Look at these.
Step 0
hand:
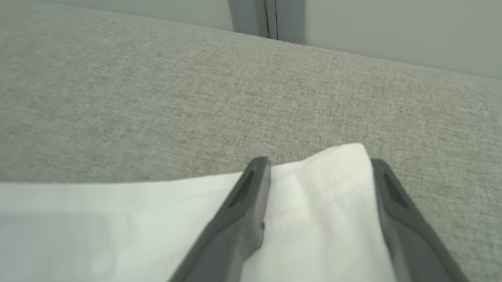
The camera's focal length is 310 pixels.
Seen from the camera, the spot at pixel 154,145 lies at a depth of 131 mm.
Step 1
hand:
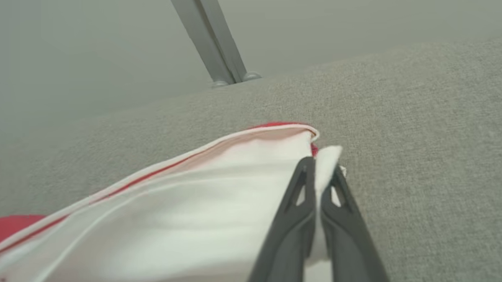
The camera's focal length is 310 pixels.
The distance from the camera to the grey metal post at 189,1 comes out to 559 mm.
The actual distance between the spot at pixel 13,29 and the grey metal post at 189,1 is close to 348 mm.
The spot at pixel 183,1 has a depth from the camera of 562 mm.
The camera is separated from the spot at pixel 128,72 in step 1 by 666 mm.
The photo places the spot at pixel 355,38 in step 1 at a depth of 545 mm.
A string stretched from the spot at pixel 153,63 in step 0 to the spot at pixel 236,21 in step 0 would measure 322 mm.
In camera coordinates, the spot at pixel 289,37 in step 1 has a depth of 567 mm.
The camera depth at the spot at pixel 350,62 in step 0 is 158 mm.
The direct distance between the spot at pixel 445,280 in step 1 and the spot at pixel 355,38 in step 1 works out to 514 mm.
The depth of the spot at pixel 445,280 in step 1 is 110 mm.
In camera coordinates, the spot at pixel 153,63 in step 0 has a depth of 166 mm.
